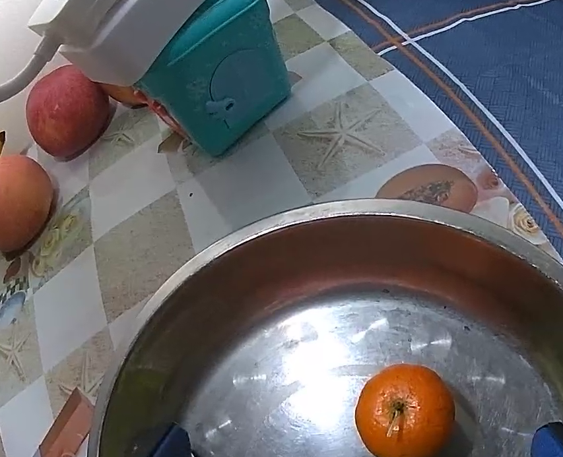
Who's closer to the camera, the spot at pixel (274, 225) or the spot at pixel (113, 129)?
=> The spot at pixel (274, 225).
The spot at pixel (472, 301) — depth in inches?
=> 5.8 inches.
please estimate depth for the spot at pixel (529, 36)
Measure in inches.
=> 8.8 inches.
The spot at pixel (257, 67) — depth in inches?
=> 8.5 inches.
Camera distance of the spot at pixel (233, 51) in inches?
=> 7.8 inches.
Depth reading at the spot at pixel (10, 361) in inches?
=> 9.2 inches.
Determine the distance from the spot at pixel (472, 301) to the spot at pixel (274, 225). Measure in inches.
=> 3.4 inches.
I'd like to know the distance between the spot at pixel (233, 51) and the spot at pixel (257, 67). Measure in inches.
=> 0.9 inches.
